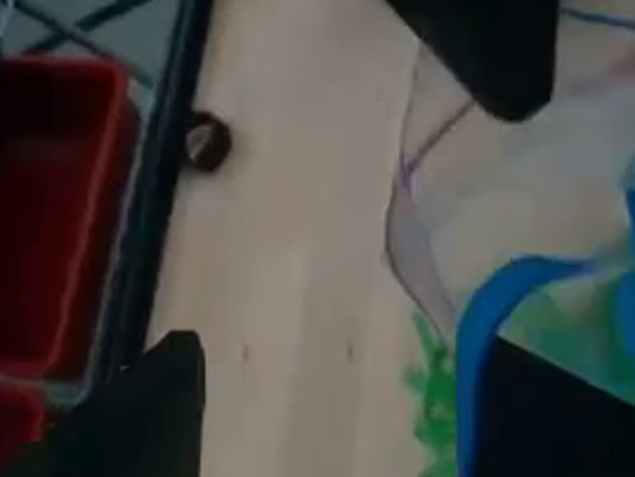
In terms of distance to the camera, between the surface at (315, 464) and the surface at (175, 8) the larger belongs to the surface at (175, 8).
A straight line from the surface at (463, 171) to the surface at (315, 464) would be 15.6 cm long.
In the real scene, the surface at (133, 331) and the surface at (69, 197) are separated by 99.3 cm, point to point.
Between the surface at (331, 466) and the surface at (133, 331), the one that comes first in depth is the surface at (331, 466).
